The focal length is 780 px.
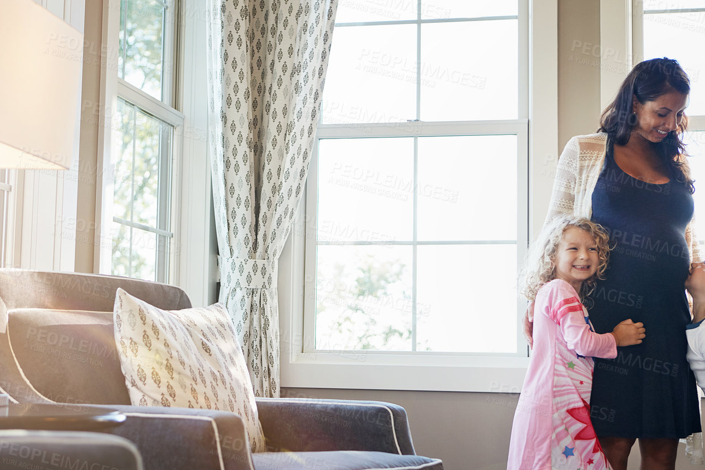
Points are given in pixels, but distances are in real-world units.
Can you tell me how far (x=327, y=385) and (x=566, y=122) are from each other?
58.8 inches

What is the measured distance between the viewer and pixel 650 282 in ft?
7.85

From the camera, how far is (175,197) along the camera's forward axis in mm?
3350

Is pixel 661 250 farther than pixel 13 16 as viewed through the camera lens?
Yes

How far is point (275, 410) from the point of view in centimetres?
214

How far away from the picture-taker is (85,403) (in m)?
1.68

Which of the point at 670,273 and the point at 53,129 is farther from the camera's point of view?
the point at 670,273

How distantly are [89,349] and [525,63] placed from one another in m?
2.38

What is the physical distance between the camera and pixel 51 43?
1.52 metres

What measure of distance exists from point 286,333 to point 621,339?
1519 mm

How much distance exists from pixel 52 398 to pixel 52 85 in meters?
0.67

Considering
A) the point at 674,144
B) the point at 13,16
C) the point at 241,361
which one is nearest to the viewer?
the point at 13,16

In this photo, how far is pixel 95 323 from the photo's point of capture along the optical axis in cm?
182

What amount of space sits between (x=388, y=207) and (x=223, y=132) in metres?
0.80

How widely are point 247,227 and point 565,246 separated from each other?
1362 millimetres

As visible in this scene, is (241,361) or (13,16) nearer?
(13,16)

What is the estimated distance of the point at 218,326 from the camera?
2131mm

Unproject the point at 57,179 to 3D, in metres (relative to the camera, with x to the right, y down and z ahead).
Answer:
(-0.88, -0.16, 2.30)

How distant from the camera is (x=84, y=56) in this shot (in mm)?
2458

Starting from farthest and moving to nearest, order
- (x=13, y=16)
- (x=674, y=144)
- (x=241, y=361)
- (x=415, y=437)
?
(x=415, y=437) → (x=674, y=144) → (x=241, y=361) → (x=13, y=16)

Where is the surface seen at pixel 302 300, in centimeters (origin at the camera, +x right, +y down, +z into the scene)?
(-22, 29, 348)

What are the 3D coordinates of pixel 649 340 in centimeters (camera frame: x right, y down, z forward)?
(89, 32, 237)

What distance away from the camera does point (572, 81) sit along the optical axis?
331 cm
